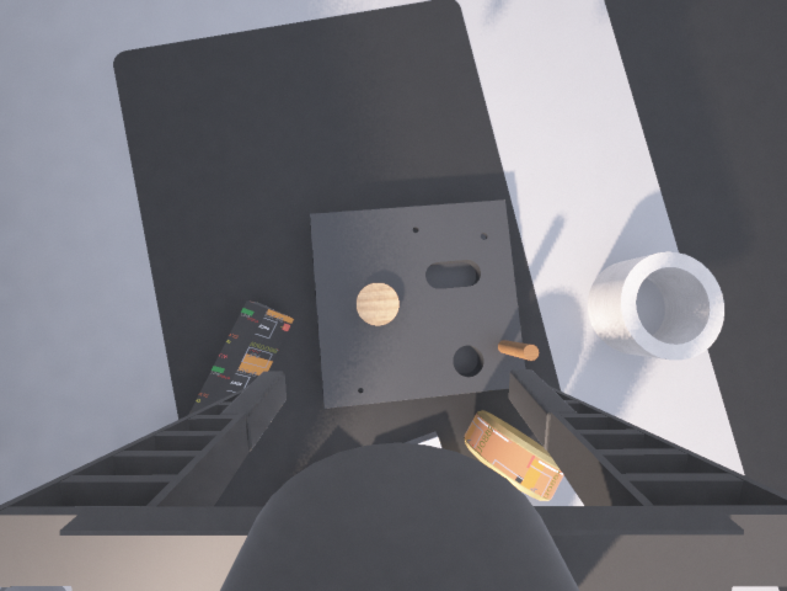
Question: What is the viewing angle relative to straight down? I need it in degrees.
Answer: 5°

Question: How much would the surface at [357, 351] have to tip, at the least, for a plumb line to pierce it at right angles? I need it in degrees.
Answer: 0°

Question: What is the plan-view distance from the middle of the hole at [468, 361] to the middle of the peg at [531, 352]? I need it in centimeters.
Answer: 4.0 cm

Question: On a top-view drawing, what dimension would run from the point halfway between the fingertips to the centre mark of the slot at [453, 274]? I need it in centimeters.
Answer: 10.1 cm

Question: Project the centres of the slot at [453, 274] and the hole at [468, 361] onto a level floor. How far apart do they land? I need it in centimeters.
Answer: 8.9 cm

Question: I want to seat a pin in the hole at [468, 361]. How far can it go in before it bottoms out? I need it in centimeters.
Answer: 1.9 cm

